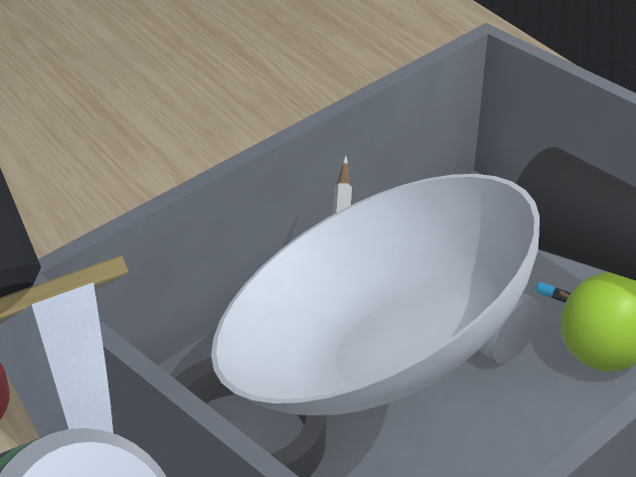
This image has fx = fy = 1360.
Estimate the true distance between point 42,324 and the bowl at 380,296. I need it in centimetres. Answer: Close to 40.2 centimetres.
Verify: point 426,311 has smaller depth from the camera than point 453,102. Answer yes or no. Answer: Yes.
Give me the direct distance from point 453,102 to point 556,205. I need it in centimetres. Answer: Just about 15.8 centimetres.
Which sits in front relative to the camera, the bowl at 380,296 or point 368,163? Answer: The nearer one is the bowl at 380,296.
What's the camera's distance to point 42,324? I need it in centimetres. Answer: The camera is 38.9 centimetres from point 42,324.
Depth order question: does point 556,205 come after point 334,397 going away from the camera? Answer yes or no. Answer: Yes.
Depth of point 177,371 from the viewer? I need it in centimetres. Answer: Its depth is about 85.1 centimetres.
